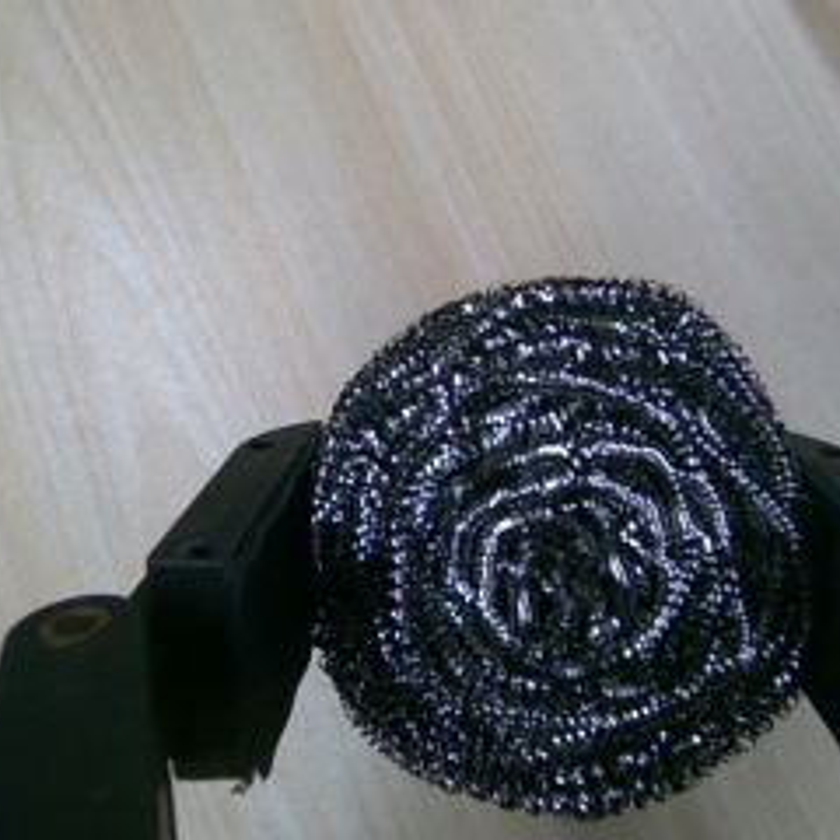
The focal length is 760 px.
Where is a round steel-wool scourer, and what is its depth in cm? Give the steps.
Position in the image: (558, 547)
Edges: (316, 549), (799, 549)
Size in the image = 799 - 316 = 483 px
Real size ~ 4.4 cm
Depth = focal length * real size / size in the image = 760 * 4.4 / 483 = 6.9 cm
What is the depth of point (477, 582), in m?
0.064
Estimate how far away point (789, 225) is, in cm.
14.4
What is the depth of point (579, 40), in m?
0.151
